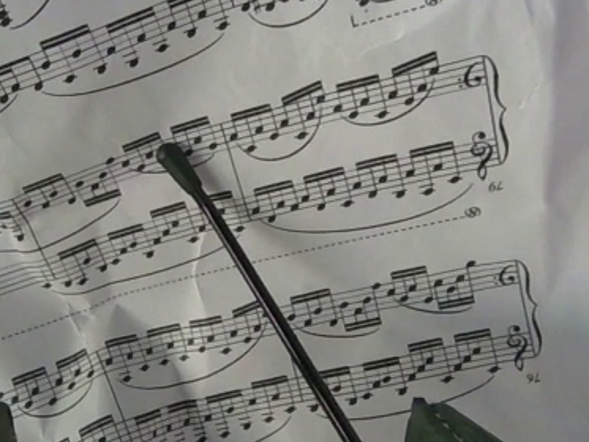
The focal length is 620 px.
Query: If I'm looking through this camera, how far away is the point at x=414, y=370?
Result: Approximately 0.149 m.
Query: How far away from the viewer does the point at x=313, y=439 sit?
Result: Approximately 0.152 m.
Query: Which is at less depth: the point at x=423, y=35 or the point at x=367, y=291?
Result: The point at x=423, y=35.
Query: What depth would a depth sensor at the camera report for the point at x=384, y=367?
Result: Approximately 0.150 m.
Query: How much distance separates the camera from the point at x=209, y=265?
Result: Approximately 0.147 m.
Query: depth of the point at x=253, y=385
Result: Approximately 0.151 m.
